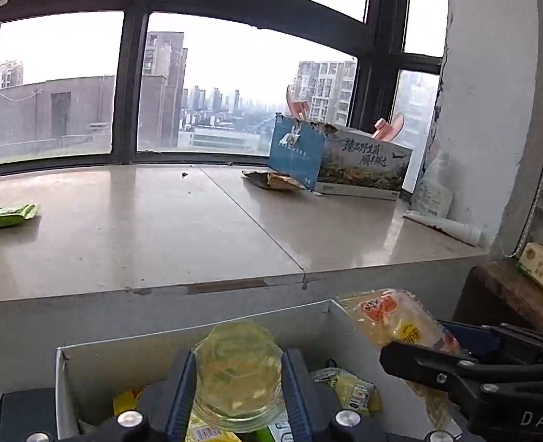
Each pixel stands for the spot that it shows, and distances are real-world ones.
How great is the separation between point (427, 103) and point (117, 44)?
33.55 inches

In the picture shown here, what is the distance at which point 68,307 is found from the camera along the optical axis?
250mm

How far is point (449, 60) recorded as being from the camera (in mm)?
694

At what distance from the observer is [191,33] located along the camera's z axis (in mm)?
708

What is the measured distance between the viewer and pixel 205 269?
1.120 feet

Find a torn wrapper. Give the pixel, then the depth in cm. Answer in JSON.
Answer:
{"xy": [275, 181], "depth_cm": 65.4}

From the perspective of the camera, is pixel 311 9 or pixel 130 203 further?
pixel 311 9

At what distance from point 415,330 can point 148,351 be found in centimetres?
21.1

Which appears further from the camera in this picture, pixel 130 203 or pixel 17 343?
pixel 130 203

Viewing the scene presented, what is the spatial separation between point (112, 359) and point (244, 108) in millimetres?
771

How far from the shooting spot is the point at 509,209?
0.60 meters

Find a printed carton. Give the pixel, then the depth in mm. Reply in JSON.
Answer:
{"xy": [364, 166], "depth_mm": 753}

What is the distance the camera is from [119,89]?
66.3cm

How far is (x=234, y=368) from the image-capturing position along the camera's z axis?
12.0 cm

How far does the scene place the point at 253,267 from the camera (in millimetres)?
364

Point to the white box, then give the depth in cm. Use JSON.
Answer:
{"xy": [63, 383], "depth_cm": 18.2}

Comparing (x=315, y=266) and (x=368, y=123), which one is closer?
(x=315, y=266)

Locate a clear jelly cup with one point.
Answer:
(237, 372)

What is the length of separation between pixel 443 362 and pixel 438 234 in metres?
0.61

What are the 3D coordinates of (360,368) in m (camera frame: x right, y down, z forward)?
(0.097, 0.150, 0.301)

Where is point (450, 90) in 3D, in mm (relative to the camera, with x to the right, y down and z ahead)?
(481, -366, 708)
